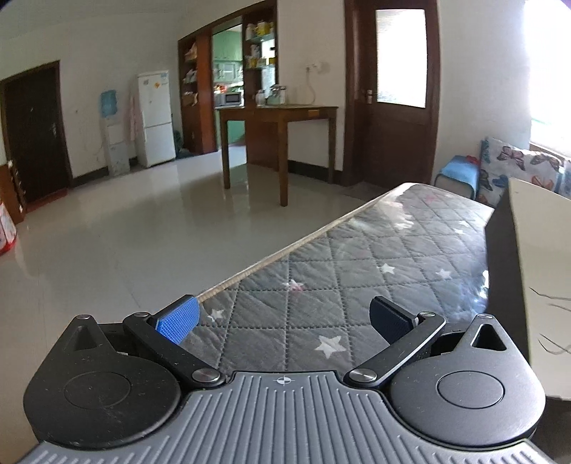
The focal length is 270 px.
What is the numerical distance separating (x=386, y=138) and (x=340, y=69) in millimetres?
771

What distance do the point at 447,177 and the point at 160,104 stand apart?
3.65m

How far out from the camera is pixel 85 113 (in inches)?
105.35

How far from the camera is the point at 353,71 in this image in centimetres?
201.6

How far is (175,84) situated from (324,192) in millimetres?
3110

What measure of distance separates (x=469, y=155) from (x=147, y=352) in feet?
6.67

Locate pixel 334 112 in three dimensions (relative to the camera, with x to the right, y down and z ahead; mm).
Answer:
(486, -1150, 2283)

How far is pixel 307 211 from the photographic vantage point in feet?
6.77

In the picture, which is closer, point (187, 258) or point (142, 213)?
point (187, 258)

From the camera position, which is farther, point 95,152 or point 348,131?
point 95,152

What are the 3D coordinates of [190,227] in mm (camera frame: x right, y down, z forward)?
(-647, -69, 1828)

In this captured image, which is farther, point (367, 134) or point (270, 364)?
point (367, 134)

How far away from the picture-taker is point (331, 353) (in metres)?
0.23

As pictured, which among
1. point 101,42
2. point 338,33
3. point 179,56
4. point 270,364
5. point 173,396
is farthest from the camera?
point 179,56

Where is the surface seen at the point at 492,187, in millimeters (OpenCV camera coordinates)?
(1332, -317, 1314)

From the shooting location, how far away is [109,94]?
110.09 inches

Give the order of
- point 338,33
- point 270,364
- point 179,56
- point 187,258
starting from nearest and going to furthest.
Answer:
point 270,364 < point 187,258 < point 338,33 < point 179,56

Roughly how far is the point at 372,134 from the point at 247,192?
51.70 inches

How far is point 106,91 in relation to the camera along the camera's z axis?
9.073ft

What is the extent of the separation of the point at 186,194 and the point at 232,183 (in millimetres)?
480

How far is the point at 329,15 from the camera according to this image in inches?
72.91

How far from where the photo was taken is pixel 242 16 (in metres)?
2.46

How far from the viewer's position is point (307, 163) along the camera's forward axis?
2778 millimetres
